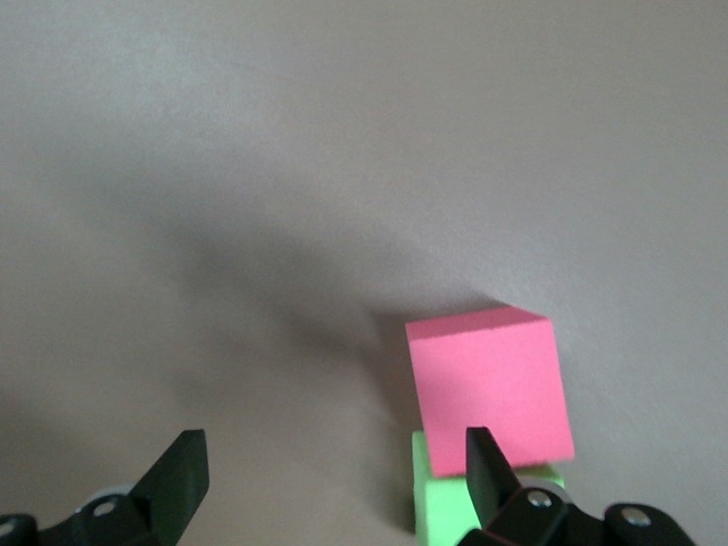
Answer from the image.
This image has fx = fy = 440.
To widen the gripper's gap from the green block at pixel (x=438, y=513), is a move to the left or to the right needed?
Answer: left
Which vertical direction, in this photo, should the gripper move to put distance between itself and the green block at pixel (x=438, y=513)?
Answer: up
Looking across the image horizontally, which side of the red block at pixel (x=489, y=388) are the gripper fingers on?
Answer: left
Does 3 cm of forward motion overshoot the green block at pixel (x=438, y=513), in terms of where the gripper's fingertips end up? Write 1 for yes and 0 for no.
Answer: 1
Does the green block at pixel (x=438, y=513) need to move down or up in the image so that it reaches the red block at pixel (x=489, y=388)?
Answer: up
